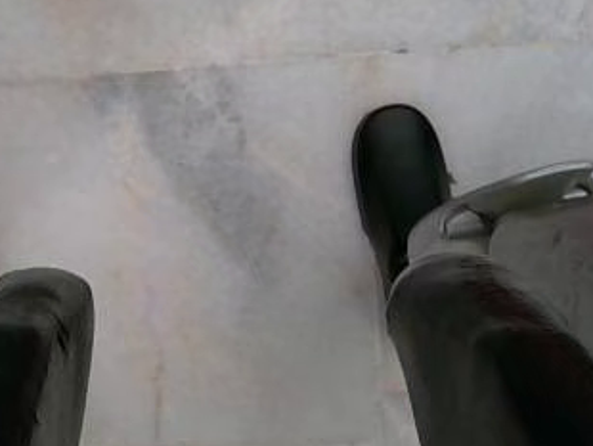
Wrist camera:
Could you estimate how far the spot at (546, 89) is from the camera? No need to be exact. About 634 millimetres
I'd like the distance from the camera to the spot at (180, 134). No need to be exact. About 627 millimetres
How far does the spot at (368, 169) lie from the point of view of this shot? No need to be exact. About 607 millimetres
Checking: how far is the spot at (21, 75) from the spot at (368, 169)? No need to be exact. About 291 millimetres
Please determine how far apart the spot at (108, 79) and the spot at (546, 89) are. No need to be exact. About 344 millimetres
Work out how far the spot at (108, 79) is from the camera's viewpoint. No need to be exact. About 622 millimetres
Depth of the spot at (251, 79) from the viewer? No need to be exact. About 625 millimetres
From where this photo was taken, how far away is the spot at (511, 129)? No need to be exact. About 634 millimetres
